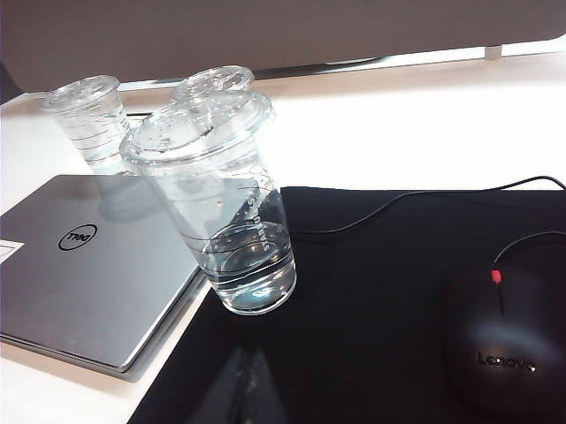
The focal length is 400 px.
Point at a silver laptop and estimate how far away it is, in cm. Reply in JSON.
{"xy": [99, 268], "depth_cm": 36.9}
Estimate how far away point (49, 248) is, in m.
0.418
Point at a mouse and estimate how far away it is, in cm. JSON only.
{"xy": [506, 305], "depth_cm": 22.9}
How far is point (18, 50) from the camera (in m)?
0.937
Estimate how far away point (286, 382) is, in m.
0.256
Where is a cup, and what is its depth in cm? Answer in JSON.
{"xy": [195, 149], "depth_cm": 21.6}
